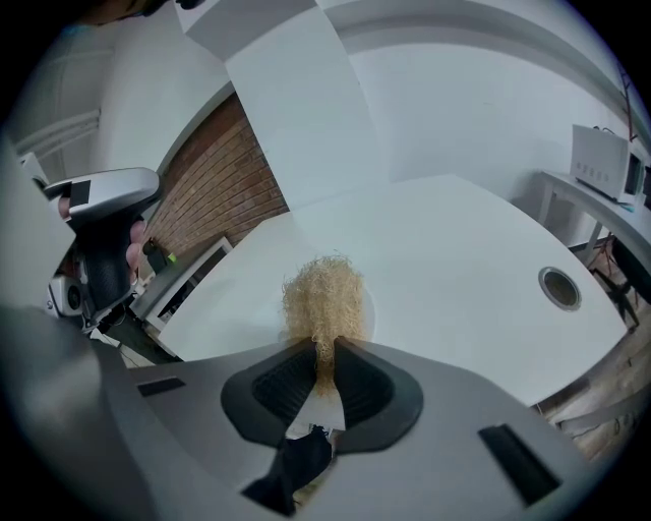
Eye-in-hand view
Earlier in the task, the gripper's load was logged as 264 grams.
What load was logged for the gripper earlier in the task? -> The logged load was 264 grams.
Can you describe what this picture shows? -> A gripper with black fingers holds a frizzy, straw-coloured bundle over a white table in a room with white walls and a section of brick.
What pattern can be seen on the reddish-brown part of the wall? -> It has a pattern of rows of bricks.
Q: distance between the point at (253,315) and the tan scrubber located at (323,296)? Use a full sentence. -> The distance of the point at (253,315) from the tan scrubber located at (323,296) is about 16.5 cm.
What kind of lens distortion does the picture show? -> Wide-angle fisheye distortion
